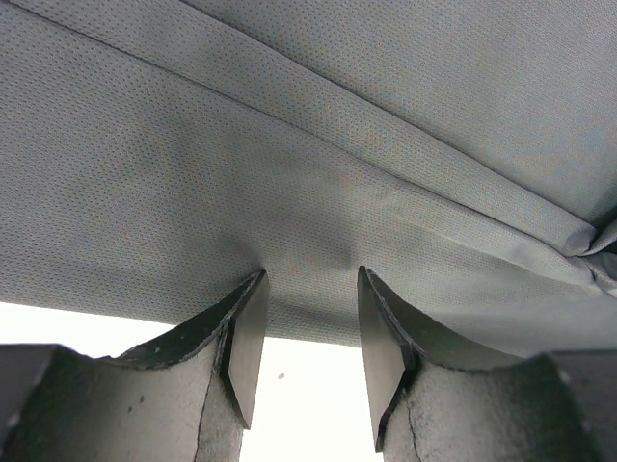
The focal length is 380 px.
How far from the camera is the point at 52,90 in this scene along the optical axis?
0.335 ft

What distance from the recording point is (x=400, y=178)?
14.6 cm

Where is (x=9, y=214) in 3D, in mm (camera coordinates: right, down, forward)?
(-92, -6, 113)

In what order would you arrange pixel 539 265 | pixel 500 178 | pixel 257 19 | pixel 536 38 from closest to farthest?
pixel 257 19, pixel 536 38, pixel 500 178, pixel 539 265

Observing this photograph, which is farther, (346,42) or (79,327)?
(79,327)

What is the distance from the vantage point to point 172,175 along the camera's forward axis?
121mm

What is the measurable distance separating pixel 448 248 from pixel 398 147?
0.197 ft

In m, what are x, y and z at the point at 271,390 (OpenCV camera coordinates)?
(-0.021, 0.078, 0.186)

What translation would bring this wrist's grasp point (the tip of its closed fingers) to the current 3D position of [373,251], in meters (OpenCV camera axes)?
(0.027, -0.010, 0.013)

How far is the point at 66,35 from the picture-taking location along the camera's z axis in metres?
0.097

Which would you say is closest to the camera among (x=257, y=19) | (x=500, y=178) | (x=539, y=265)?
(x=257, y=19)

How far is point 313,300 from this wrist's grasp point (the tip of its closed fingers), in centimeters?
1.9

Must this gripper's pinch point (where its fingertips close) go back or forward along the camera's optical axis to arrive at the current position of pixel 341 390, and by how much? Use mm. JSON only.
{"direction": "forward", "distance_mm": 53}

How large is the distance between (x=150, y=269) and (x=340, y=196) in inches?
2.89

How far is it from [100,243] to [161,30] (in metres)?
0.069

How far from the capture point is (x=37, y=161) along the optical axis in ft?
0.356

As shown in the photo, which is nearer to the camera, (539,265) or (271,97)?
(271,97)

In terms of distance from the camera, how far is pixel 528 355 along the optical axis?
0.757 feet

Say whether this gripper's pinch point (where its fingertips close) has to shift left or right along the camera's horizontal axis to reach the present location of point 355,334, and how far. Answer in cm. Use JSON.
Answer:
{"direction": "right", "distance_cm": 2.1}

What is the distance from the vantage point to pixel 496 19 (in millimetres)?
127

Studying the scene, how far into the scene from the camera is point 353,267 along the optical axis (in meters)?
0.163

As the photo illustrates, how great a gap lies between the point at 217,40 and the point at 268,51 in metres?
0.015

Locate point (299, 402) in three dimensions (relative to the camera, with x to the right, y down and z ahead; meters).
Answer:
(-0.008, 0.089, 0.197)

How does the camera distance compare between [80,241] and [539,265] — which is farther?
[539,265]

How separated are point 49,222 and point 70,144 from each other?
0.087ft

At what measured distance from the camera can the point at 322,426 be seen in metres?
0.214

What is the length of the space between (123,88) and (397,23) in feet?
0.278
